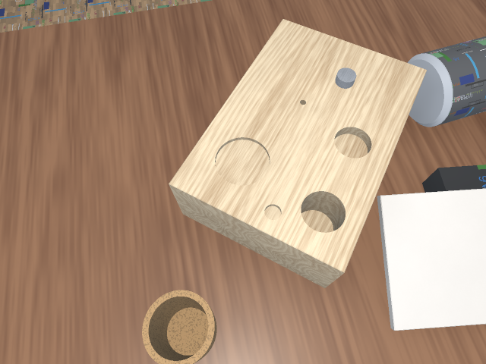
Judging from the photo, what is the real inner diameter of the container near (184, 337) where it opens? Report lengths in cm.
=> 3.7
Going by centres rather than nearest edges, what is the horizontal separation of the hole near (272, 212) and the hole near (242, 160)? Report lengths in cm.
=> 4.5
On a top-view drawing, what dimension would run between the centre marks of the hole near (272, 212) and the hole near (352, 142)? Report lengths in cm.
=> 8.3
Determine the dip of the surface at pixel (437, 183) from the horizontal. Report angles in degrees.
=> 90
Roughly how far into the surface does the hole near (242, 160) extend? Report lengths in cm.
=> 0.3
